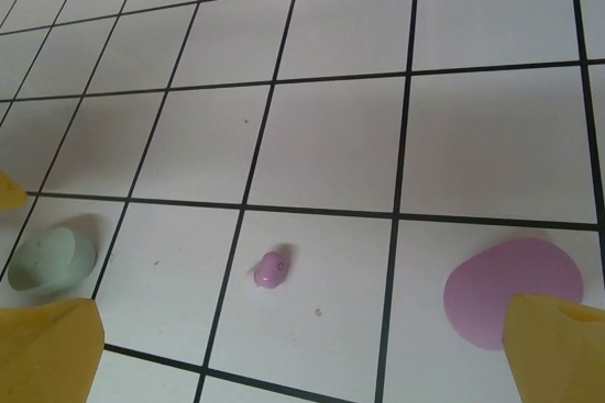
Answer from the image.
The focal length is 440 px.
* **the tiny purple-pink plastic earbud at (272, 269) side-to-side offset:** Left: 1.4 centimetres
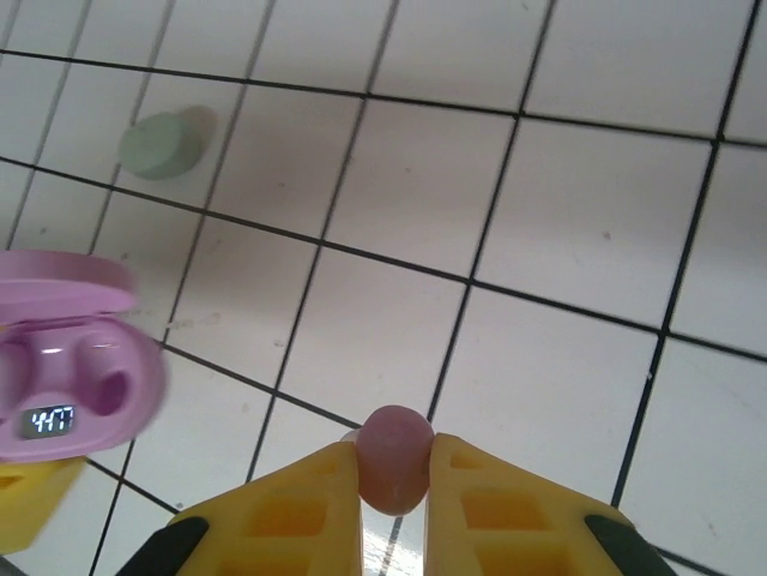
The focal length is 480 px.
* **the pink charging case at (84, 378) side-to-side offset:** Left: 8.9 centimetres
